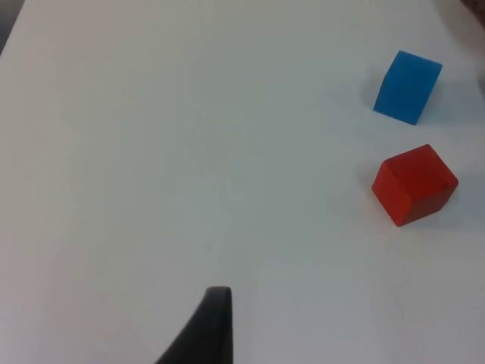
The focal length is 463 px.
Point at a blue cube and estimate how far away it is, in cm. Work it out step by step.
Position in the image: (407, 86)
Edge pixels: (383, 78), (430, 95)
Span in the image = sqrt((430 - 383)^2 + (95 - 78)^2) = 50 px
Physical span ≈ 5.0 cm
Distance from the camera = focal length * physical span / span in the image = 463 * 5.0 / 50 = 46.3 cm
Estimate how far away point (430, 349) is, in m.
0.38
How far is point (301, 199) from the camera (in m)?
0.46
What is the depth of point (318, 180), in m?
0.48
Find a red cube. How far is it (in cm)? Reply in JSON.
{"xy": [414, 184], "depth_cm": 41.1}
